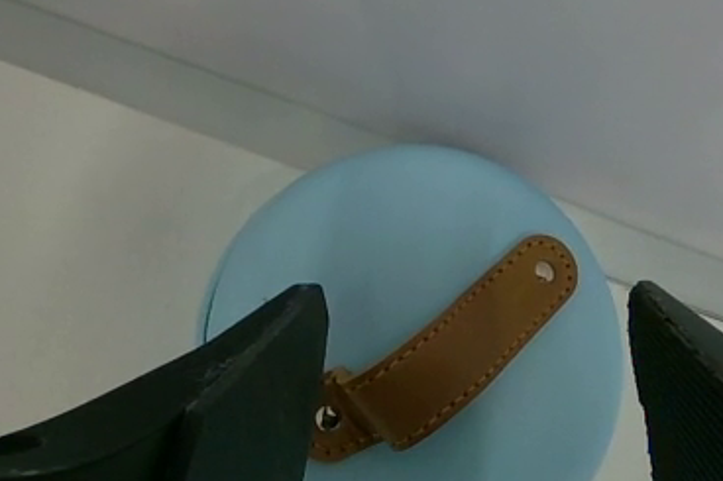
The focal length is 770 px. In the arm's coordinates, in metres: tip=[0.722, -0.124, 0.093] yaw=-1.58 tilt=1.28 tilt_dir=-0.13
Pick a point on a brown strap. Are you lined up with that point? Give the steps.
Brown strap: pixel (405, 397)
Spot straight below the gripper: (427, 331)
Gap right in the picture ≈ -0.005 m
Gap up in the picture ≈ -0.014 m
Picture right, in the arm's axes = (cos(yaw), sin(yaw)) = (cos(-1.58), sin(-1.58)) = (-0.009, -1.000)
Picture up, in the arm's axes = (-sin(yaw), cos(yaw)) = (1.000, -0.009)
Move = gap right × picture right + gap up × picture up = -0.005 × (-0.009, -1.000) + (-0.014) × (1.000, -0.009) = (-0.014, 0.005) m
Target = tip + move = (0.722, -0.124) + (-0.014, 0.005) = (0.708, -0.119) m
Length of the move = √((-0.014)² + 0.005²) = 0.015 m
Lined up (within 0.02 m)? 0.015 < 0.02, so yes
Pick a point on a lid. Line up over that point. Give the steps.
Lid: pixel (397, 226)
Spot straight below the gripper: (427, 331)
Gap right in the picture ≈ -0.005 m
Gap up in the picture ≈ 0.029 m
Picture right, in the arm's axes = (cos(yaw), sin(yaw)) = (cos(-1.58), sin(-1.58)) = (-0.009, -1.000)
Picture up, in the arm's axes = (-sin(yaw), cos(yaw)) = (1.000, -0.009)
Move = gap right × picture right + gap up × picture up = -0.005 × (-0.009, -1.000) + 0.029 × (1.000, -0.009) = (0.029, 0.005) m
Target = tip + move = (0.722, -0.124) + (0.029, 0.005) = (0.751, -0.119) m
Length of the move = √(0.029² + 0.005²) = 0.029 m
Lined up already (within 0.02 m)? 0.029 ≥ 0.02, so no
